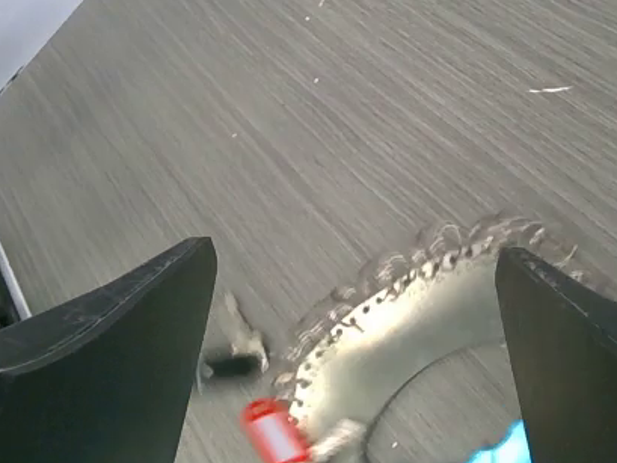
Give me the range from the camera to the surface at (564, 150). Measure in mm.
Roughly 309 millimeters from the viewpoint.
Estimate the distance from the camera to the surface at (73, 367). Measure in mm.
About 85 millimeters from the camera.
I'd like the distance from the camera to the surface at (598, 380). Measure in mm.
86 millimeters.
